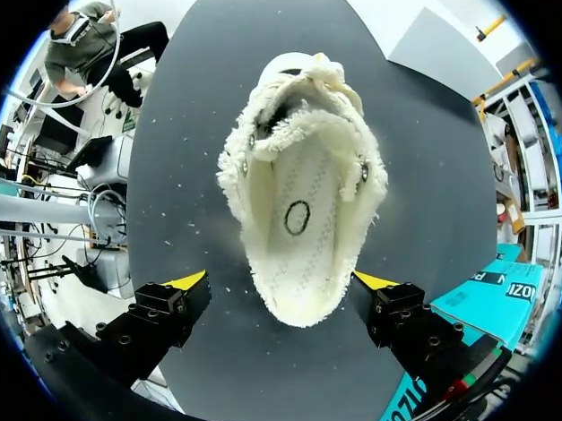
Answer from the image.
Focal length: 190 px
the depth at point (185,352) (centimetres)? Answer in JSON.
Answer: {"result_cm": 16.8}
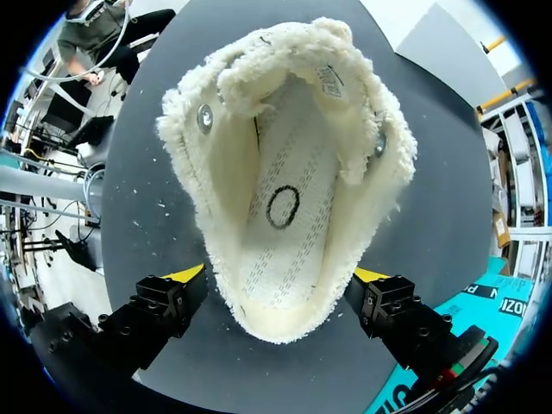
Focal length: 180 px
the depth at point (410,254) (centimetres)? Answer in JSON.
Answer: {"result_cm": 15.1}
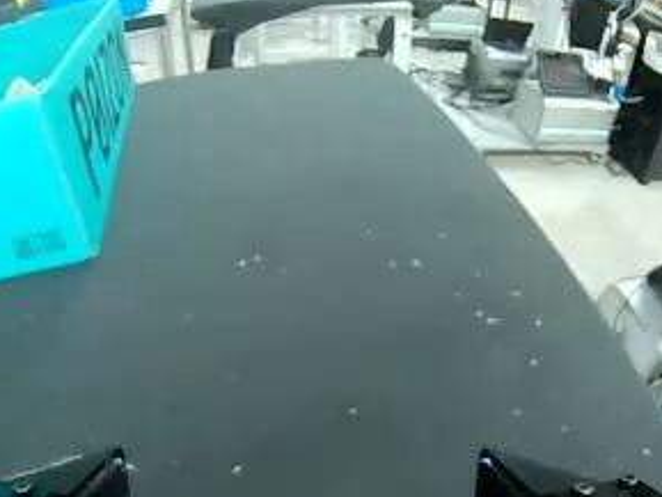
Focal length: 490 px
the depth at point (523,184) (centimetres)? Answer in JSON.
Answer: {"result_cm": 182.0}
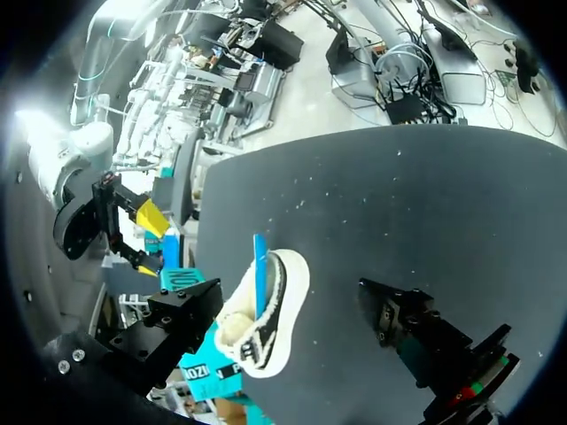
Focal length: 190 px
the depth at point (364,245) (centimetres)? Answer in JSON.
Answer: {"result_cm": 18.9}
